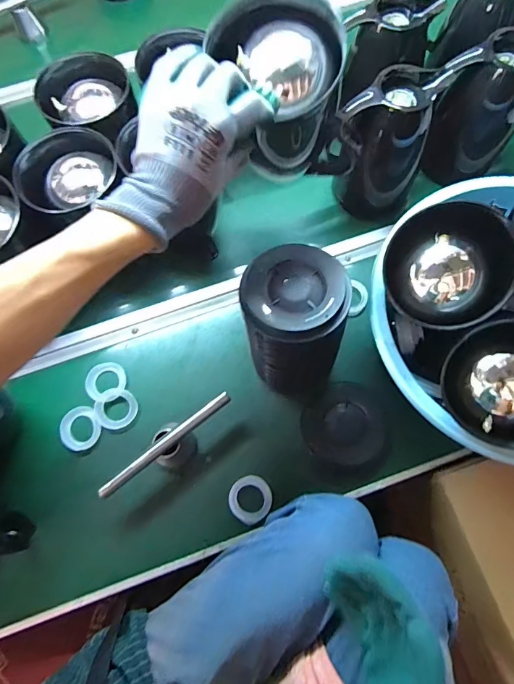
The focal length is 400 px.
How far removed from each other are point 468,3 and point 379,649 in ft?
2.817

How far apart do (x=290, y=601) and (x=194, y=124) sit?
45.5 centimetres

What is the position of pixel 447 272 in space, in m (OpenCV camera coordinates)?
(0.211, -0.077, 0.446)

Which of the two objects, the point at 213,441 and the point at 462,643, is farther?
the point at 462,643

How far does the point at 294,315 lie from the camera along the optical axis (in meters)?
0.431

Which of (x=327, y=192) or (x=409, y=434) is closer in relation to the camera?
(x=409, y=434)

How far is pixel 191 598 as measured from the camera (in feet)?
1.566

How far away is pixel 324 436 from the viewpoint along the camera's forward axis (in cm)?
57.5

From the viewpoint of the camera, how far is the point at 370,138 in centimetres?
57.1

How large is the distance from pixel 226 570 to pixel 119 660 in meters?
0.154

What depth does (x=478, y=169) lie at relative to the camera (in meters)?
0.667

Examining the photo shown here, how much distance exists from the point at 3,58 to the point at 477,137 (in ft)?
3.418

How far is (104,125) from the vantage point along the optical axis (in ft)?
1.728

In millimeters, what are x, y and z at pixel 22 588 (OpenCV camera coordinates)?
(-321, 336, 549)

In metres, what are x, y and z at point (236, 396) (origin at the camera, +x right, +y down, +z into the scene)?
(-0.031, 0.082, 0.604)

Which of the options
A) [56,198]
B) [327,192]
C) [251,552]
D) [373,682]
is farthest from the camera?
[327,192]

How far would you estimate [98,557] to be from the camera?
57.1cm

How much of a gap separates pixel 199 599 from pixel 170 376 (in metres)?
0.296

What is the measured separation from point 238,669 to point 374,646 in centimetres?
15.5

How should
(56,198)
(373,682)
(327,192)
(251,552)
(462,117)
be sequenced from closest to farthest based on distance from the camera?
(373,682), (251,552), (56,198), (462,117), (327,192)

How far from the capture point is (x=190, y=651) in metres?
0.435

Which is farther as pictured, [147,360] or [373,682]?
[147,360]

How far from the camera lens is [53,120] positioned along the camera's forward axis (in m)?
0.543
